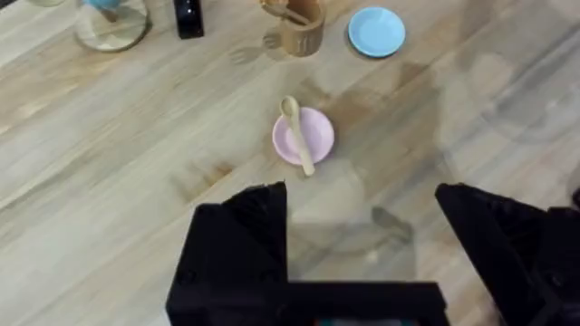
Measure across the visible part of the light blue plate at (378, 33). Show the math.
Actual span ≈ 8.2 cm
Opposite edges: (347, 33), (405, 33)
Span in the image = 405 − 347 = 58 px
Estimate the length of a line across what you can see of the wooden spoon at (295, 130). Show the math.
Actual span ≈ 11.1 cm
Opposite edges: (286, 96), (309, 176)
Span in the image = √((309 − 286)² + (176 − 96)²) = 83 px
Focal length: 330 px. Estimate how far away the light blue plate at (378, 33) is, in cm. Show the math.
Depth = focal length × actual span ÷ span in the image = 330 × 8.2 ÷ 58 = 46.7 cm
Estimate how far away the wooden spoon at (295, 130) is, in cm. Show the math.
Depth = focal length × actual span ÷ span in the image = 330 × 11.1 ÷ 83 = 44.1 cm
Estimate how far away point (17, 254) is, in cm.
39.6
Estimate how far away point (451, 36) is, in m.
0.476
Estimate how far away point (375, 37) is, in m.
0.469
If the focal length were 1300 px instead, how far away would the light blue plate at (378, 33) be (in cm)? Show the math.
Depth = focal length × actual span ÷ span in the image = 1300 × 8.2 ÷ 58 = 183.8 cm
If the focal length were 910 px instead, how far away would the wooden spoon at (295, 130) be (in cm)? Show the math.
Depth = focal length × actual span ÷ span in the image = 910 × 11.1 ÷ 83 = 121.7 cm
